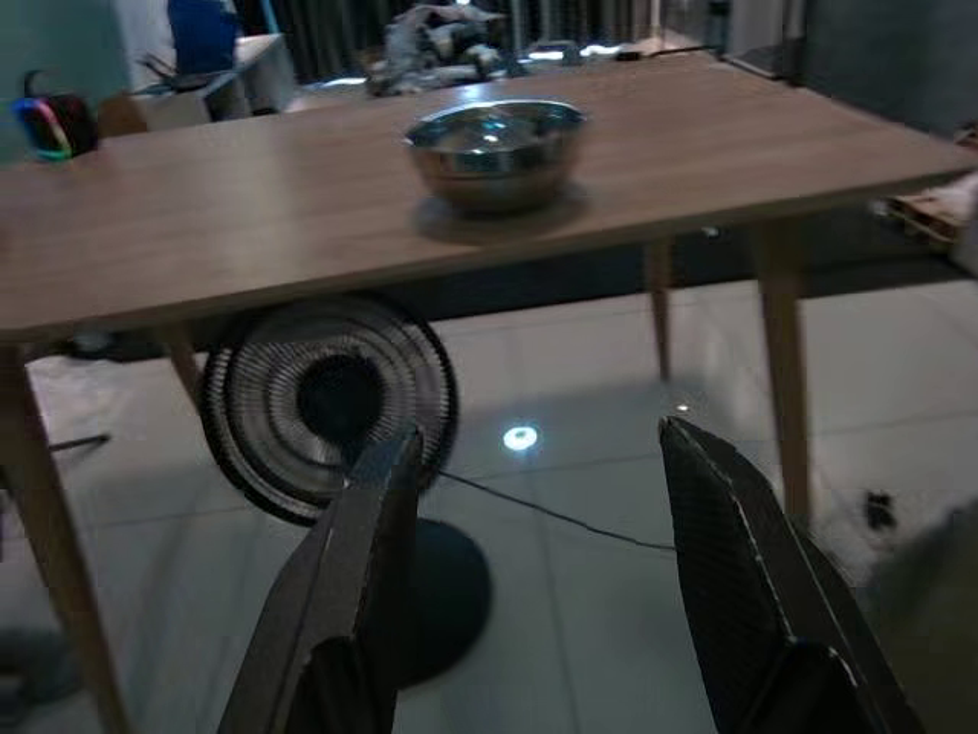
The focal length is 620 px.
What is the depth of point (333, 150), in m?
0.843
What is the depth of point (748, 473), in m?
0.091
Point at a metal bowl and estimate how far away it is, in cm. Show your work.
Position in the image: (486, 156)
Opposite edges: (416, 163), (578, 151)
Size in the image = √((578 − 416)² + (163 − 151)²) = 162 px
Actual size ≈ 15.9 cm
Depth = focal length × actual size ÷ size in the image = 620 × 15.9 ÷ 162 = 60.9 cm
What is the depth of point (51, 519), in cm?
74.9
